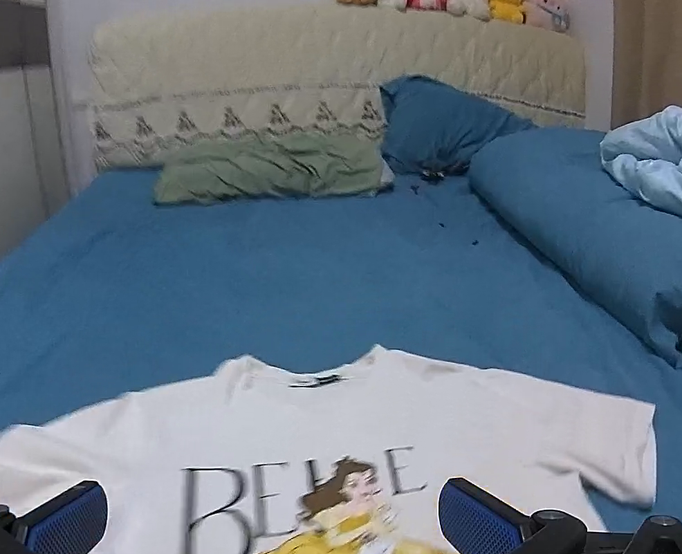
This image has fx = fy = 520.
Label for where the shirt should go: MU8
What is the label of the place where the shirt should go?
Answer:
The shirt should go to the place labelled MU8.
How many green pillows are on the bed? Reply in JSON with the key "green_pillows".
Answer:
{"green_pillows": 1}
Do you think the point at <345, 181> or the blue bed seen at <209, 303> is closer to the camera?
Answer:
the blue bed seen at <209, 303>
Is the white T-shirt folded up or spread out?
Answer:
Spread out
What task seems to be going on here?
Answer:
The robot seems to be about to fold a piece of clothing laid on the bed.
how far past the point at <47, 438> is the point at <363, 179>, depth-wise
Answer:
0.90 m
